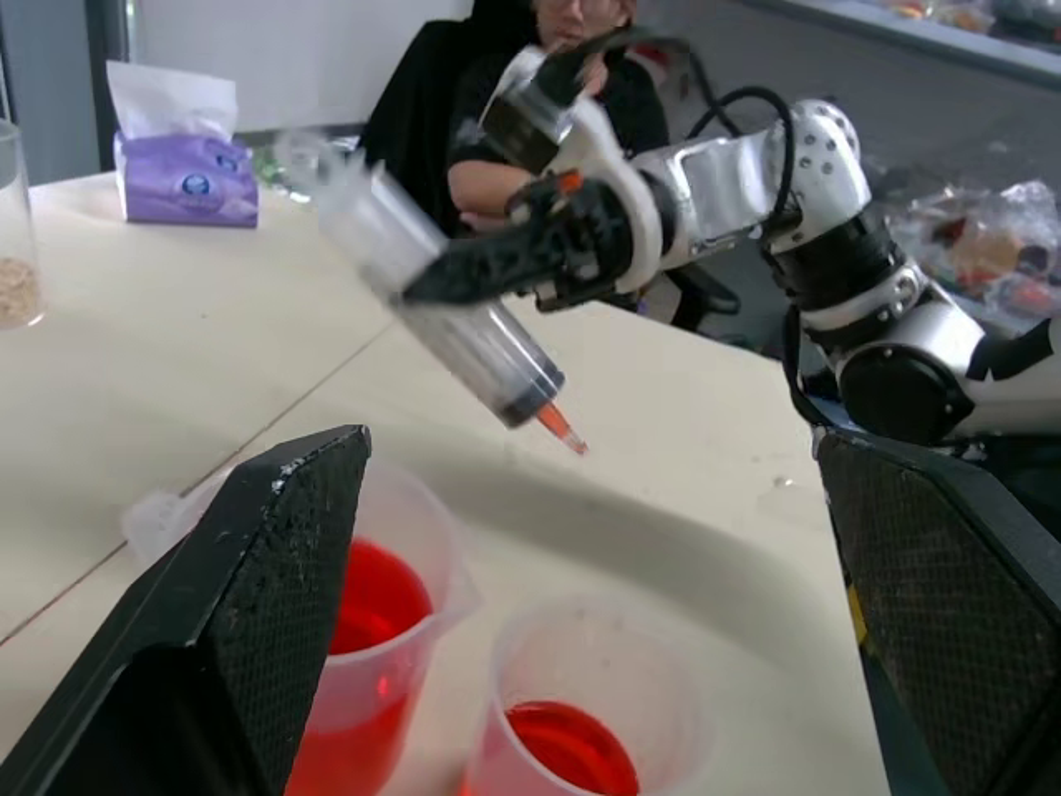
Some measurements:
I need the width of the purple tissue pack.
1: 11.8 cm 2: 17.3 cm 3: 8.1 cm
3
